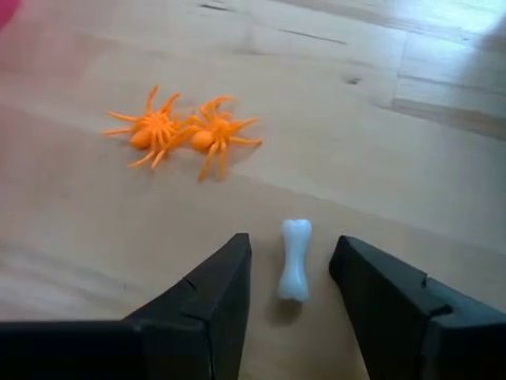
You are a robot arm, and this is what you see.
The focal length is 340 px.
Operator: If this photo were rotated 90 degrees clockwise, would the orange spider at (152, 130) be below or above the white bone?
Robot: Above
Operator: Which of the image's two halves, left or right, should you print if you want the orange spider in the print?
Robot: Left
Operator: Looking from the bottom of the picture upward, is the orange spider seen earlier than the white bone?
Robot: No
